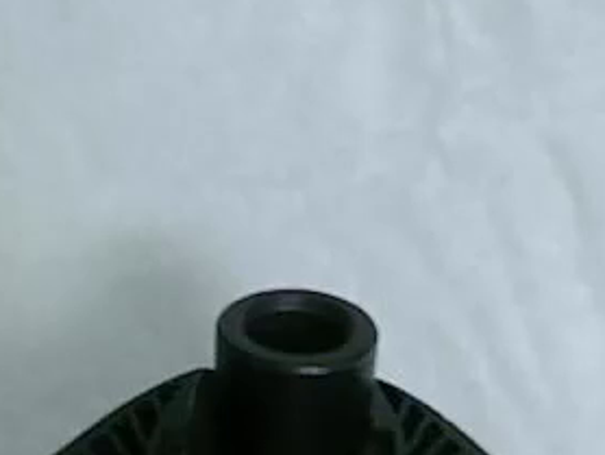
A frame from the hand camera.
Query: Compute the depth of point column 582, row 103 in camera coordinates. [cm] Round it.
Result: approx. 15 cm
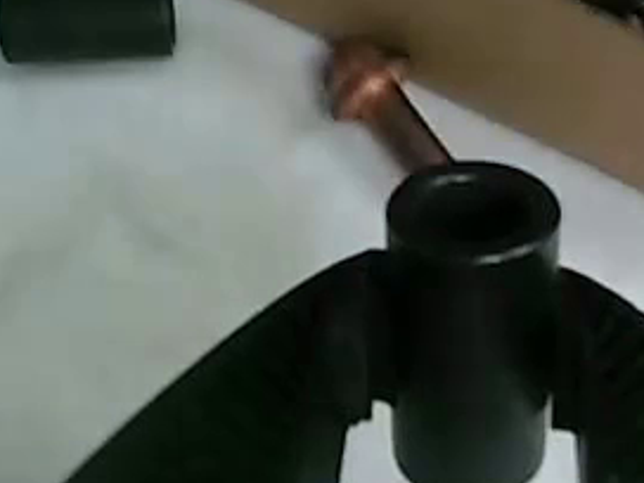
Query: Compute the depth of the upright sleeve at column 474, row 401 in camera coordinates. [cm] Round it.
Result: approx. 13 cm
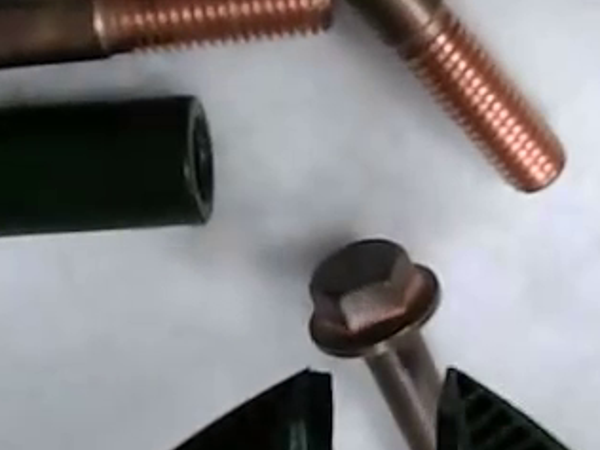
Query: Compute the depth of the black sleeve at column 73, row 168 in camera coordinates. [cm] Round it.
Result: approx. 13 cm
